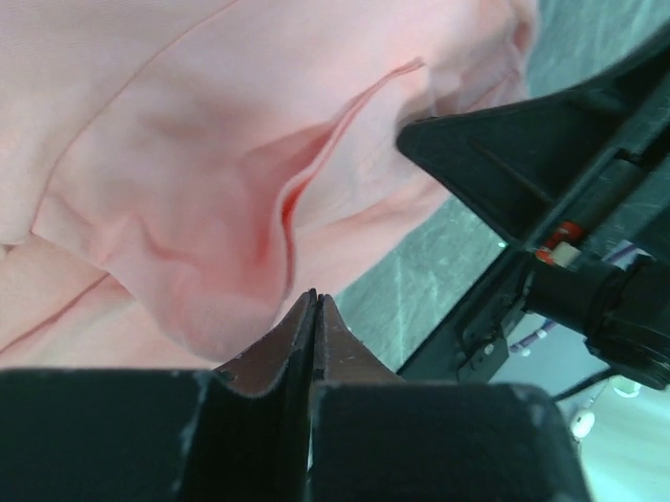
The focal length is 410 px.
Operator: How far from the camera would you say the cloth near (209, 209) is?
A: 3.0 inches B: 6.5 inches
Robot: B
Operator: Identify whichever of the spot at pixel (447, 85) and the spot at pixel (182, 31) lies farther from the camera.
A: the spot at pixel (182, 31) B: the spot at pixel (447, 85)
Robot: B
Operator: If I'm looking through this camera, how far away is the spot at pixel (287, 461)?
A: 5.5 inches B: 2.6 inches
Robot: B
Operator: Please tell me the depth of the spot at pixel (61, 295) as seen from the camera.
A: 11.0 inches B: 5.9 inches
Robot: B
